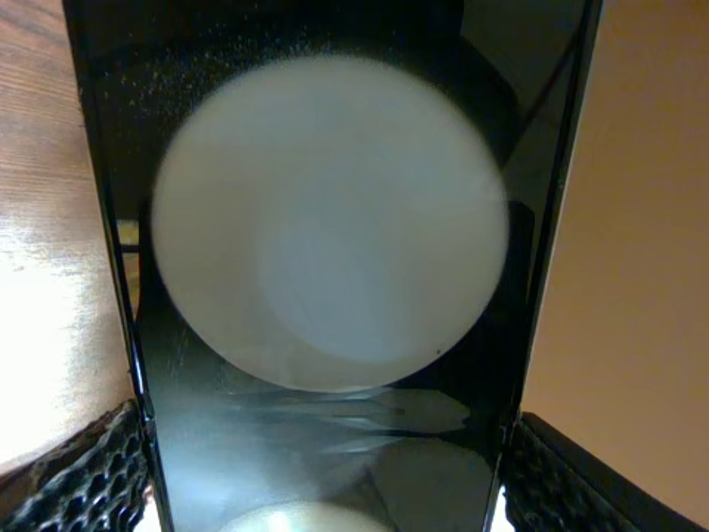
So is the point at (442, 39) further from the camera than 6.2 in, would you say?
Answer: no
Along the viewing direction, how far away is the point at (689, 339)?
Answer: approx. 30.2 in
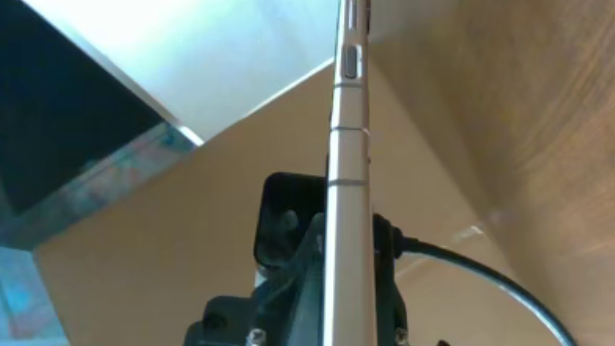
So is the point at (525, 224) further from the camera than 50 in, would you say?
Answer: no
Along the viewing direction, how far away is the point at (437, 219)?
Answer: approx. 34.5 in
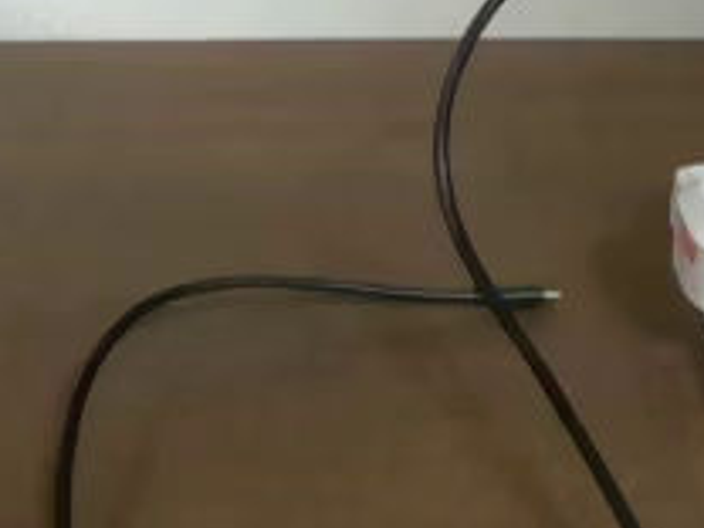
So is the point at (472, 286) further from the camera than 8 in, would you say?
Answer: yes
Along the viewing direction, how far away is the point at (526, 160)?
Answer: approx. 19.9 in
